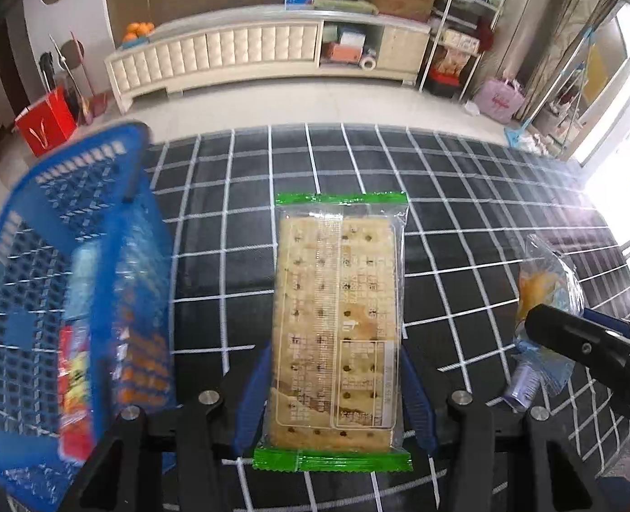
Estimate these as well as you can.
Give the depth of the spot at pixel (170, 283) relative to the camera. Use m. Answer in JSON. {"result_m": 0.224}
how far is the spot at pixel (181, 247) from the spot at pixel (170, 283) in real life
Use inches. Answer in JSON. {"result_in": 1.5}
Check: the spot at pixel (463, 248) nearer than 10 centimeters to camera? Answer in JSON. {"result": false}
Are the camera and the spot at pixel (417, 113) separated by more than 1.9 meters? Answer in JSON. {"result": false}
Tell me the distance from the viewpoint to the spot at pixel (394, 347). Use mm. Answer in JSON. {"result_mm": 96}
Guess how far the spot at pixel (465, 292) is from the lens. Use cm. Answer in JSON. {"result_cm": 23.7}
